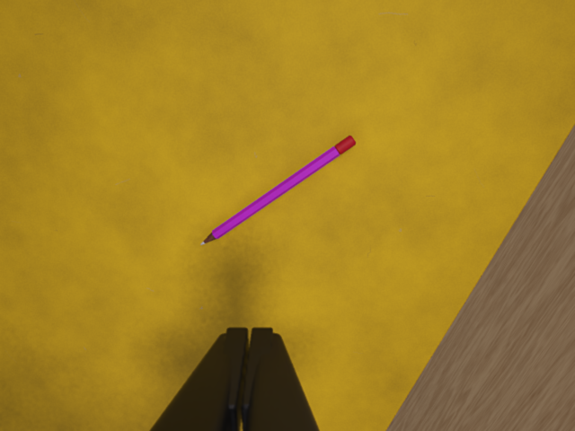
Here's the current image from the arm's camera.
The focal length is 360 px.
From the viewpoint of this photo, the pencil near (281, 189) is 26 centimetres away.
From the viewpoint of this photo, pixel (198, 355) is 31 centimetres away.
From the viewpoint of this photo, pixel (504, 145) is 25 centimetres away.
From the viewpoint of this photo, pixel (447, 39) is 23 centimetres away.
From the viewpoint of this photo, pixel (349, 222) is 27 centimetres away.
From the viewpoint of this photo, pixel (420, 385) is 89 centimetres away.
